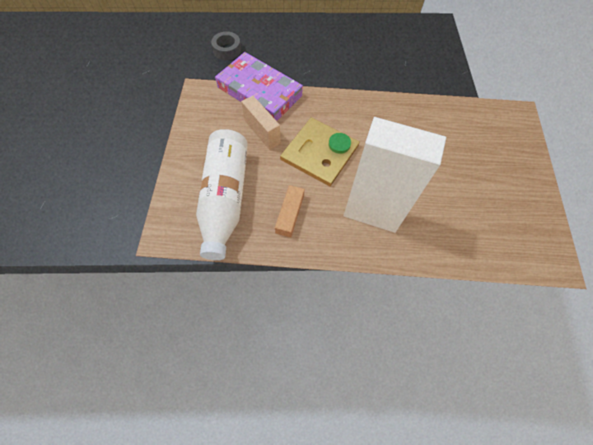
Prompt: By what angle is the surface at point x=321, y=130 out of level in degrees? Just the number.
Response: 0

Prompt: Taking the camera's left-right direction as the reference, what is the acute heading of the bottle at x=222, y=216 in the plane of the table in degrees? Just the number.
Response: 88

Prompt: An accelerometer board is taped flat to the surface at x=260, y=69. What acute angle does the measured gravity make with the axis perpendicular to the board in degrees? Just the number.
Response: 0

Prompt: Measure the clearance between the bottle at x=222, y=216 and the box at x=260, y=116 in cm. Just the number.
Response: 3

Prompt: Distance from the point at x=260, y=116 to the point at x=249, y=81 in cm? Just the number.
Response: 9

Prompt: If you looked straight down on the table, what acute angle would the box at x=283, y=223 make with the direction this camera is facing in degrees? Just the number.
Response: 14

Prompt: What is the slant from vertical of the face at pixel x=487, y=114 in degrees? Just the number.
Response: 90

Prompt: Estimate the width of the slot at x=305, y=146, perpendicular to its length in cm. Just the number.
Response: 1

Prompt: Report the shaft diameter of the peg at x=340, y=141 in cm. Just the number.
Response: 3

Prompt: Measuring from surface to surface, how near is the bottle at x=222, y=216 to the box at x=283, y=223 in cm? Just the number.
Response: 5

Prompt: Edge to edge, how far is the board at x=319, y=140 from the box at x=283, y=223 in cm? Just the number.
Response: 3

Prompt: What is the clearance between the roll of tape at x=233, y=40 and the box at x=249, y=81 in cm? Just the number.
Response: 2

